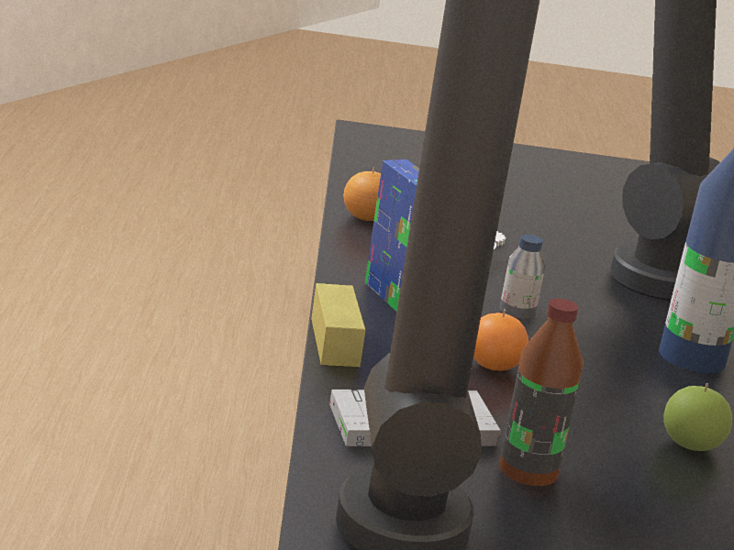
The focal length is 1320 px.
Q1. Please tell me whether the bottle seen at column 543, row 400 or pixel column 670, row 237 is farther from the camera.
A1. Between the bottle seen at column 543, row 400 and pixel column 670, row 237, the more distant from the lens is pixel column 670, row 237.

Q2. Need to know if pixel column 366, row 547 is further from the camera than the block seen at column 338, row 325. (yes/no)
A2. no

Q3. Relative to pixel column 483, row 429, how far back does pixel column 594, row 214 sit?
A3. The depth offset of pixel column 594, row 214 relative to pixel column 483, row 429 is 0.76 meters.

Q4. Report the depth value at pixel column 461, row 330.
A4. The distance from the camera to pixel column 461, row 330 is 1.16 meters.

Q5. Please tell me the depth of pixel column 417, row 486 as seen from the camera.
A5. The range from the camera to pixel column 417, row 486 is 1.20 meters.

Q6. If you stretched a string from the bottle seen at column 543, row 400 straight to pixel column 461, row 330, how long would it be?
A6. A straight line from the bottle seen at column 543, row 400 to pixel column 461, row 330 would be 0.23 meters long.

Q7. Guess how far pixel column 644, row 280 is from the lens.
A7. The depth at pixel column 644, row 280 is 1.90 meters.

